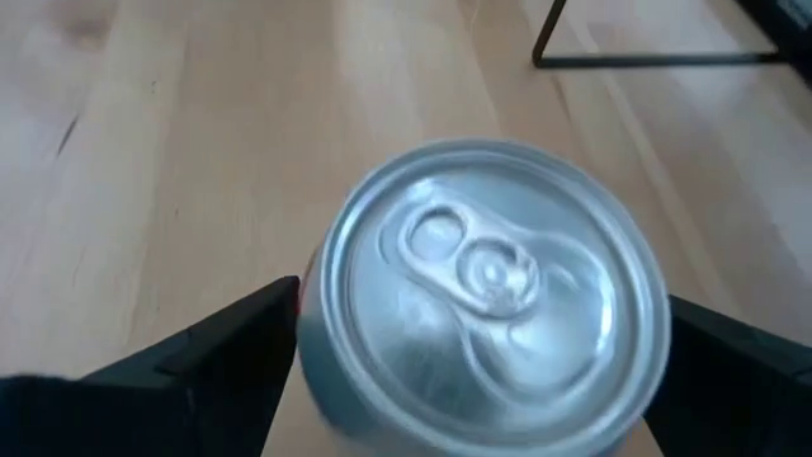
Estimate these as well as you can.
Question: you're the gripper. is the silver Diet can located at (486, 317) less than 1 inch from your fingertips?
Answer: No

